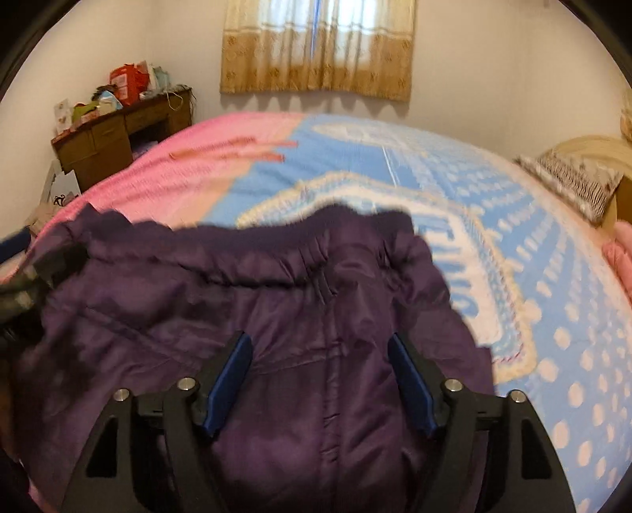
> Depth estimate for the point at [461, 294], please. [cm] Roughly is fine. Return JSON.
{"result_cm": 21}
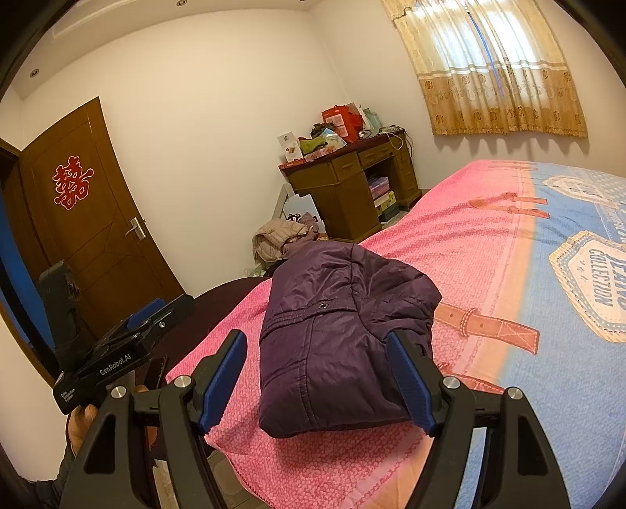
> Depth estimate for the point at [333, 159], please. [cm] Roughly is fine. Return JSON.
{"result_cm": 144}
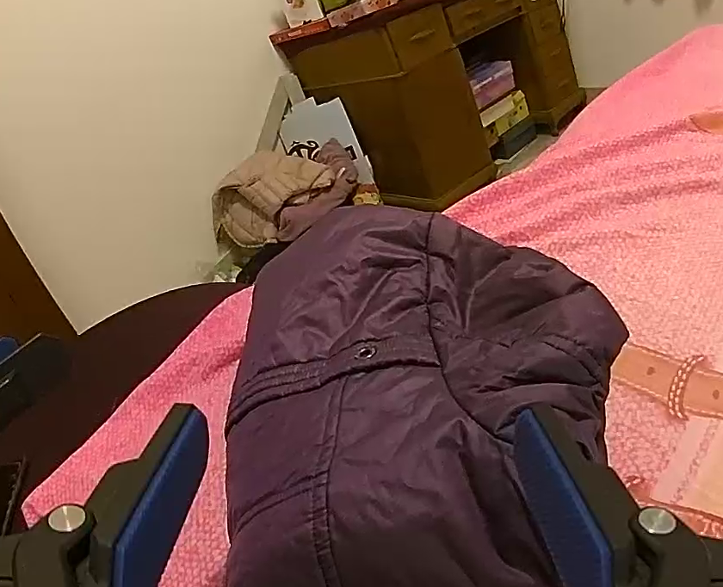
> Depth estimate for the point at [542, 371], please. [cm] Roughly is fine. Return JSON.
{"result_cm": 24}
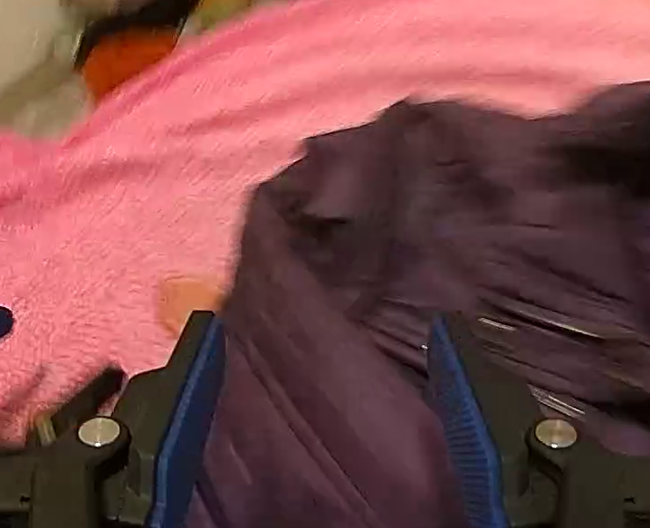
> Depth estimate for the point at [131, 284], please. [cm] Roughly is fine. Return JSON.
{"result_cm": 34}
